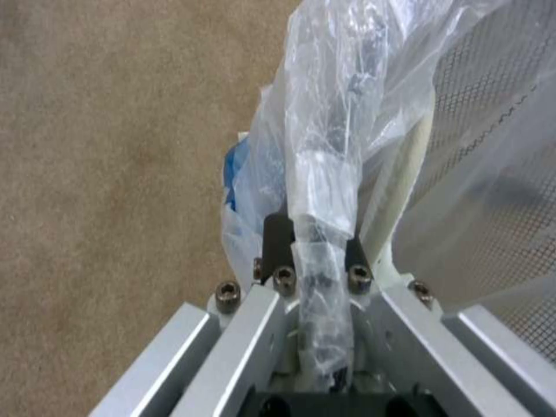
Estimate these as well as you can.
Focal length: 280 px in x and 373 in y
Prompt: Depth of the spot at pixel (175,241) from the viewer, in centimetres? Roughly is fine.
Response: 40

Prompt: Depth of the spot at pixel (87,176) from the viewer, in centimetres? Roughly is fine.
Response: 40

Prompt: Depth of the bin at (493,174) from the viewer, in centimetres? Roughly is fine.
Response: 20

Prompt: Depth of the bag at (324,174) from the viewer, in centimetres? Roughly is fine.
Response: 11

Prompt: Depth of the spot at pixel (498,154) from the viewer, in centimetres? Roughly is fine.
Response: 19

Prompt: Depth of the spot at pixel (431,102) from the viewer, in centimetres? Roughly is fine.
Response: 13

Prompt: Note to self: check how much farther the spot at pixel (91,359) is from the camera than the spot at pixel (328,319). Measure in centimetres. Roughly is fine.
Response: 25

